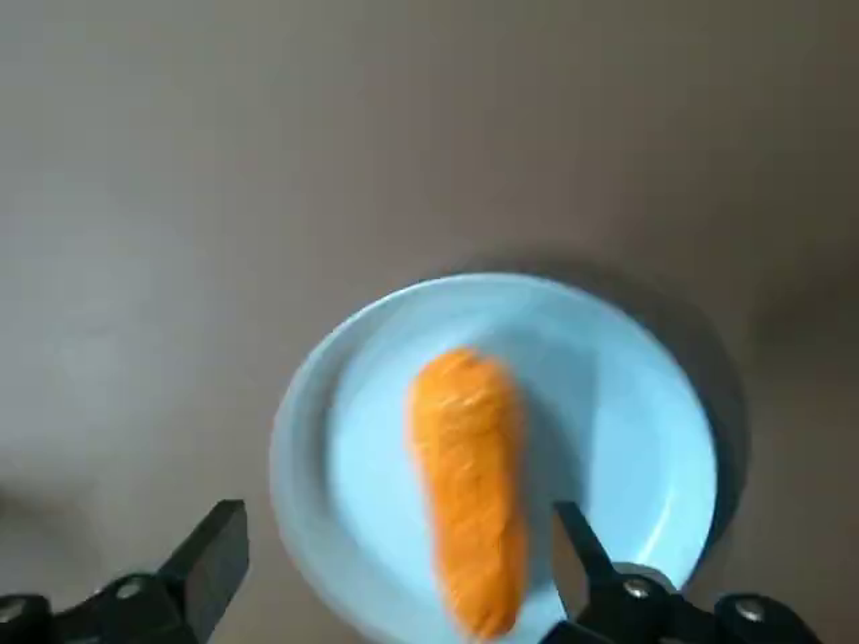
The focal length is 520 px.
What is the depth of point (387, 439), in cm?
25.1
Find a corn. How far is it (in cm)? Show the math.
Position in the image: (473, 538)
Edge pixels: (424, 496), (519, 492)
Apparent size = sqrt((519 - 424)^2 + (496 - 492)^2) = 95 px
Actual size: about 3.9 cm
Distance = focal length * actual size / apparent size = 520 * 3.9 / 95 = 21.3 cm
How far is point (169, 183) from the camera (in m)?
0.24
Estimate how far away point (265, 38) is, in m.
0.22
